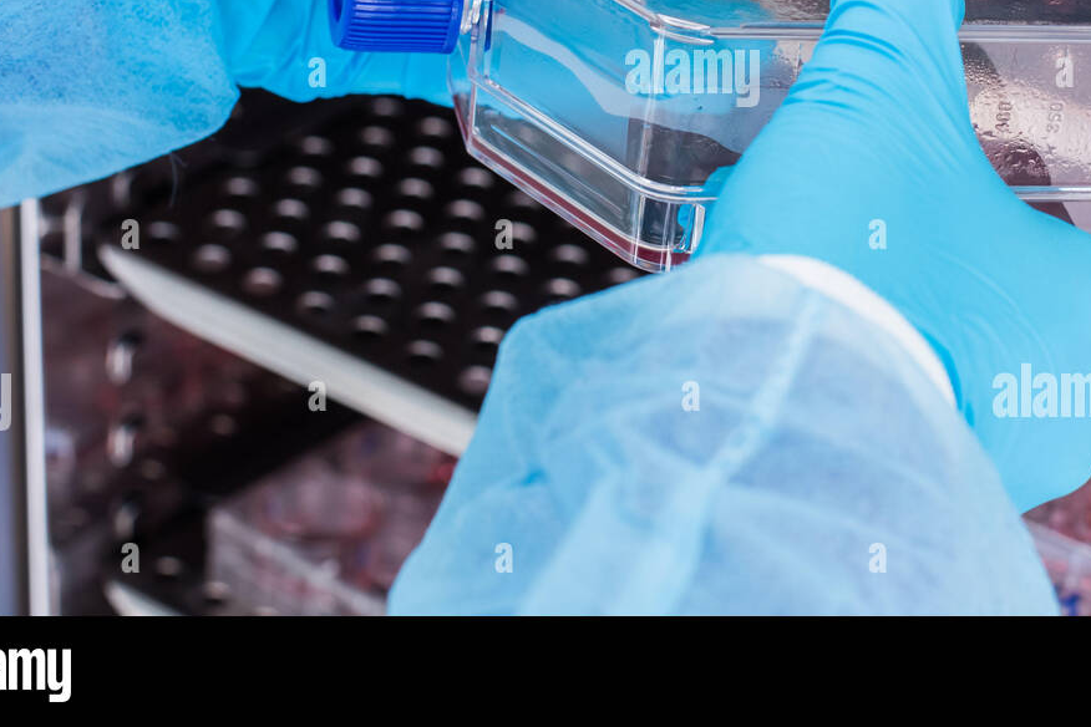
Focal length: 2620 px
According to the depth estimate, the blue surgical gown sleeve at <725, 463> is 47cm from the camera.
